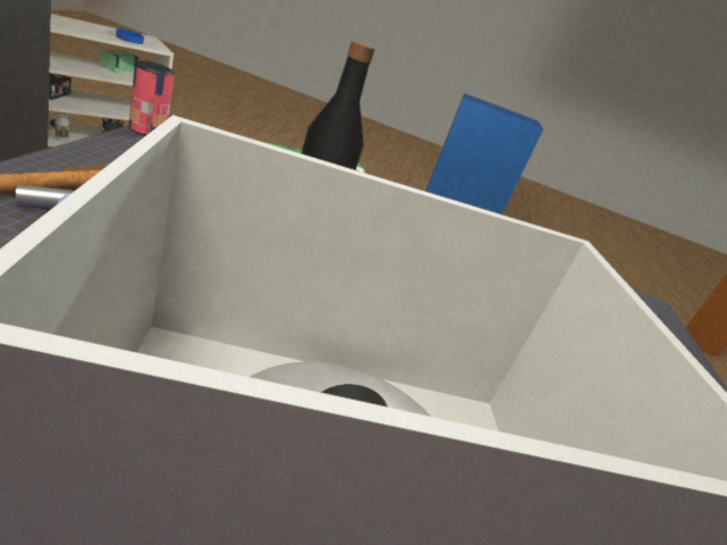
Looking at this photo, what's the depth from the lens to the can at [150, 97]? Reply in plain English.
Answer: The camera is 36.4 in from the can at [150, 97].
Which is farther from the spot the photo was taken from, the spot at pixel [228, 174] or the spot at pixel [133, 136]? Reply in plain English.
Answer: My answer is the spot at pixel [133, 136].
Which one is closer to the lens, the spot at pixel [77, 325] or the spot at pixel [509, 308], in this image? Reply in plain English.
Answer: The spot at pixel [77, 325] is the nearer one.
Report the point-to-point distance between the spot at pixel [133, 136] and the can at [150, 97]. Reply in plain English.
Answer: They're about 3.1 in apart.
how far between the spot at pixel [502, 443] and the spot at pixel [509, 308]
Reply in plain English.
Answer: Just about 13.0 in.
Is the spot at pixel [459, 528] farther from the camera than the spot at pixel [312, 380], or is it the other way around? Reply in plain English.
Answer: Looks like the spot at pixel [312, 380].
